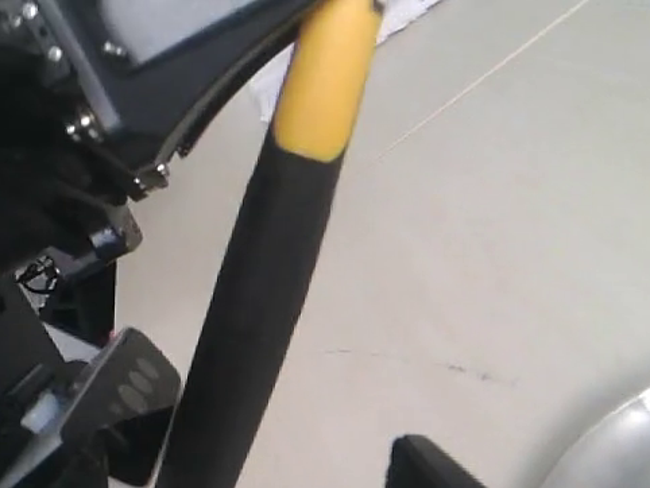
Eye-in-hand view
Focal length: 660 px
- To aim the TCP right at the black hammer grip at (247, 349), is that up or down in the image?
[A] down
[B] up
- [B]
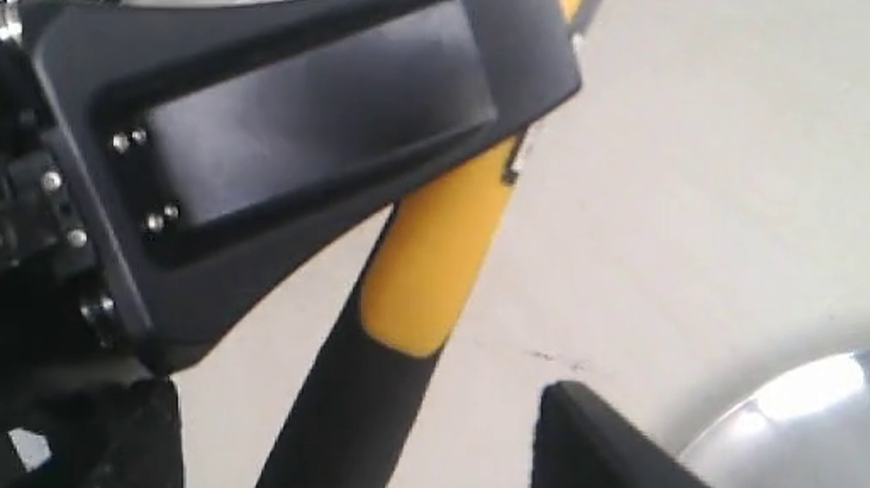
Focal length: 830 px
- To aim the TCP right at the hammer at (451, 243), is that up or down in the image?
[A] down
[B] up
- [B]
